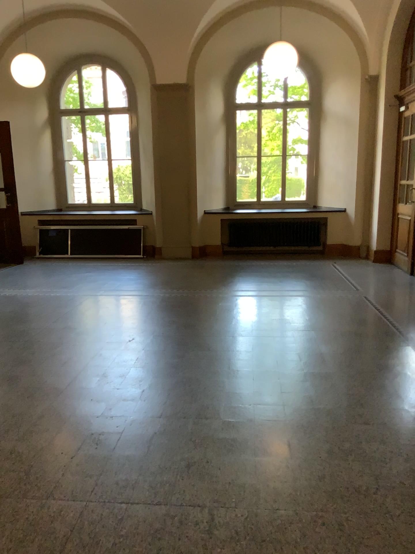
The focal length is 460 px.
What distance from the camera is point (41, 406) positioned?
311 centimetres

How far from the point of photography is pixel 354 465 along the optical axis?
2.40 meters

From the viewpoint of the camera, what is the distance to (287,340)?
4316 mm

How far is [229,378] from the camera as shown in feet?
11.5

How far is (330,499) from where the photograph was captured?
215 cm

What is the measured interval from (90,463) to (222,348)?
1.88 meters

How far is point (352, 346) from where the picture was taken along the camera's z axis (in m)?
4.10

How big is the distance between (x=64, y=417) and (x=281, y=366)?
1.71 metres

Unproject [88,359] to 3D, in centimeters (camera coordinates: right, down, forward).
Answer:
(-101, 76, 393)

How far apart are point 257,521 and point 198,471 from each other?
17.7 inches

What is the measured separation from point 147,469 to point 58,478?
45 cm

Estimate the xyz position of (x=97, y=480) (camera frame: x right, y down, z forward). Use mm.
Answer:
(-556, 1065, 2332)

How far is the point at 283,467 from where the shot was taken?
2410 mm

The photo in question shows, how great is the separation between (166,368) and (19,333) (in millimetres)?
1808

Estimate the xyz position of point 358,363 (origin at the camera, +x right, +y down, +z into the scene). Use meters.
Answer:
(1.23, 0.75, 3.72)

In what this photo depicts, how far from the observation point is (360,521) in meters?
2.02

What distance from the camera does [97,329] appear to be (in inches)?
187
